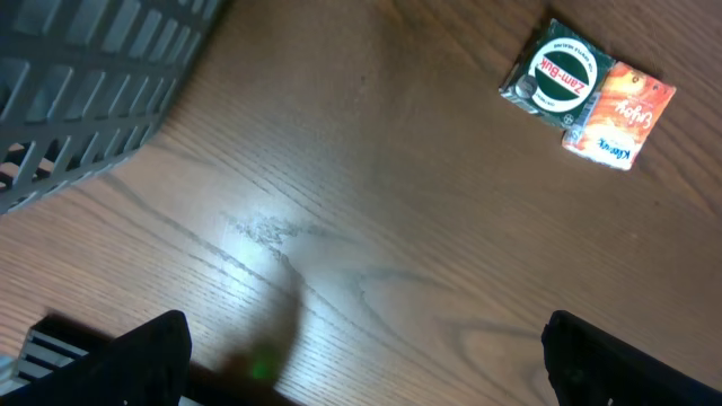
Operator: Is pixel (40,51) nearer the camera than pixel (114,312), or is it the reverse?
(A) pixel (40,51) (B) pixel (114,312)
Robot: A
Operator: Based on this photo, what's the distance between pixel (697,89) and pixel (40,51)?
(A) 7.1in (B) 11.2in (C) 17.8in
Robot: C
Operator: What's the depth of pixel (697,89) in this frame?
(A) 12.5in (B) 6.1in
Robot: A
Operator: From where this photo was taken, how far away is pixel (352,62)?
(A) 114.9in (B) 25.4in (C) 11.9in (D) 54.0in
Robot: C
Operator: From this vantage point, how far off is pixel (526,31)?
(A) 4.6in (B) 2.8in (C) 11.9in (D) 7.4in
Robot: C
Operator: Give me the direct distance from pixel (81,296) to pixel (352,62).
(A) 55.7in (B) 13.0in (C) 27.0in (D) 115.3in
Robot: B
